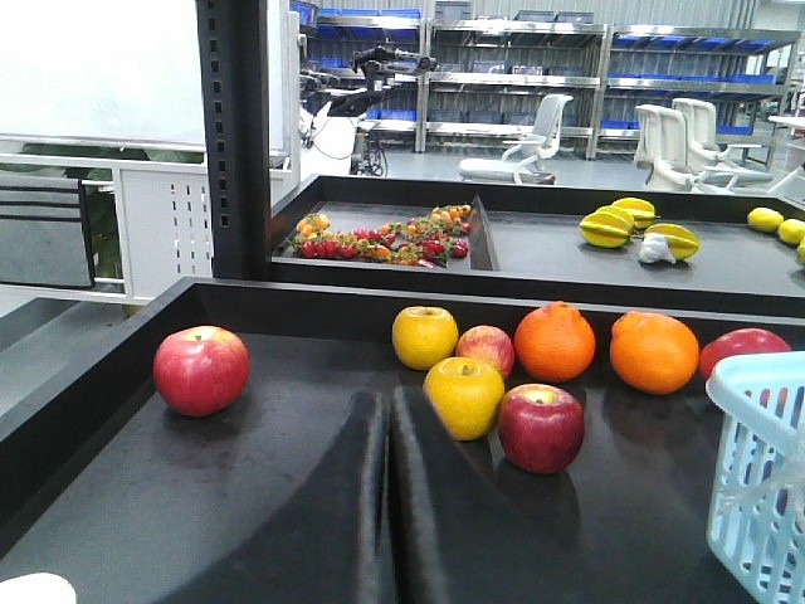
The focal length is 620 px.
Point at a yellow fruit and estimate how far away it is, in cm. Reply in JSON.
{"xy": [463, 397], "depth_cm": 60.7}
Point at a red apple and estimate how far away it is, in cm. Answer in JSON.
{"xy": [542, 427], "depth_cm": 56.0}
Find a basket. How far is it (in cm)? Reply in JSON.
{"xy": [760, 478], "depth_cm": 42.3}
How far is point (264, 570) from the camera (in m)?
0.06
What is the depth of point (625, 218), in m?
1.34
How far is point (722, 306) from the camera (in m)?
0.89
